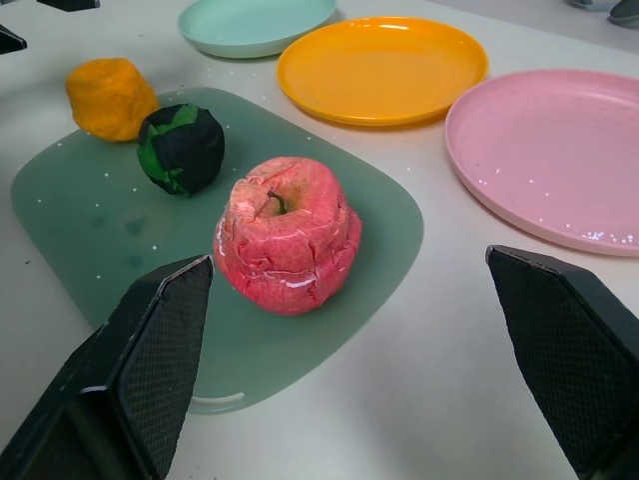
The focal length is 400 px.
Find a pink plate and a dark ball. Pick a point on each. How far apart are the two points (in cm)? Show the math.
Pink plate: pixel (559, 161), depth ≈ 28.3 cm
Dark ball: pixel (181, 149), depth ≈ 25.6 cm
Gap across the image ≈ 26.4 cm
Depth gap = 28.3 − 25.6 = 2.7 cm
Distance = √(gap across the image² + depth gap²) = √(26.4² + 2.7²) = 26.5 cm
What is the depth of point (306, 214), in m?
0.179
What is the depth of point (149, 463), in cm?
6.3
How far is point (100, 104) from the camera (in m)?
0.303
